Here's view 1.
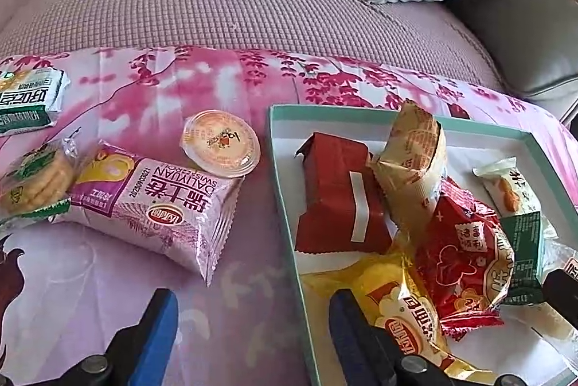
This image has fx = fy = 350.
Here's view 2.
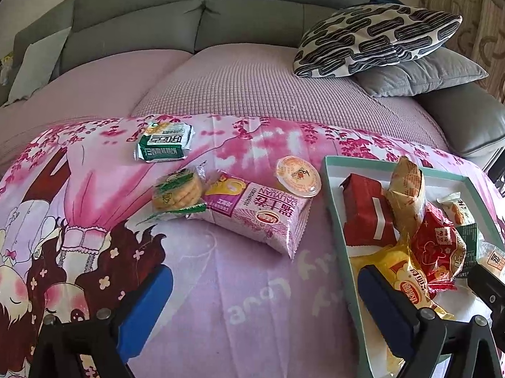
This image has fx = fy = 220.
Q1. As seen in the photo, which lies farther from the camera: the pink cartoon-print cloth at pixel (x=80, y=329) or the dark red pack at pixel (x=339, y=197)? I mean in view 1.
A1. the dark red pack

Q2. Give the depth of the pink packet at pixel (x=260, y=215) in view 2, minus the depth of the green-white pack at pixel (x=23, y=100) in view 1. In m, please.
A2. -0.032 m

